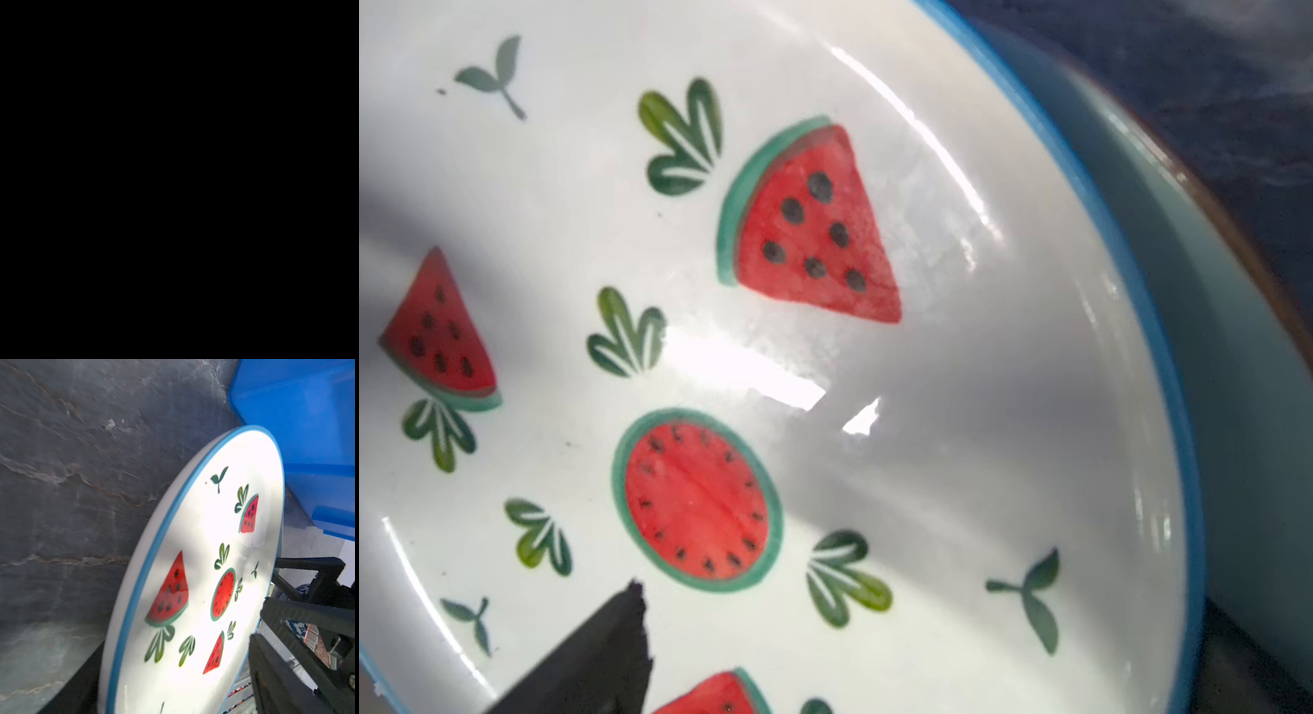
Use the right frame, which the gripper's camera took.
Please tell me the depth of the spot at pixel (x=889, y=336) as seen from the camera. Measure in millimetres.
97 millimetres
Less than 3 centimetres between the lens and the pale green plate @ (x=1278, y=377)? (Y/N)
N
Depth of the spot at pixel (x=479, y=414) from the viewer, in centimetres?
15.5 centimetres
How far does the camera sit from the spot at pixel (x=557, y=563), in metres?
0.158 metres
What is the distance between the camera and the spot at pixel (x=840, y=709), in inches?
5.0 inches
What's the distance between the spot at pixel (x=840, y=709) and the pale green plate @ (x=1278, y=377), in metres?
0.103 metres
